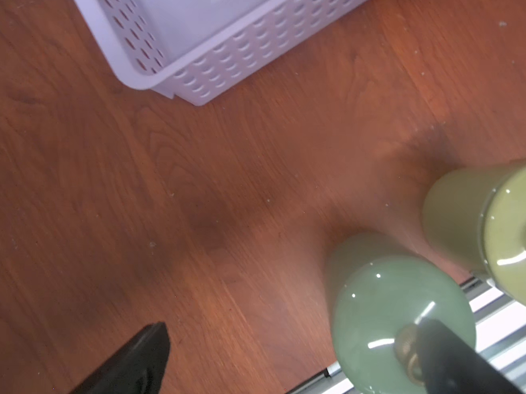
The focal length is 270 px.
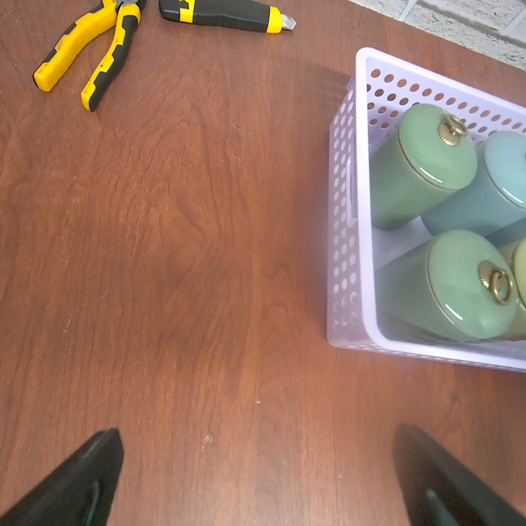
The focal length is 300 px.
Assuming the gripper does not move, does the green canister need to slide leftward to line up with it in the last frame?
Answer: yes
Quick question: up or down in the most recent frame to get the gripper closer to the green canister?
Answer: up
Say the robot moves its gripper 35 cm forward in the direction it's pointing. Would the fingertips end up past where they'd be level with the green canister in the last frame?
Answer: yes
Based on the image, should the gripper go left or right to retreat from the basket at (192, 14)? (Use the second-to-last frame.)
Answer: right
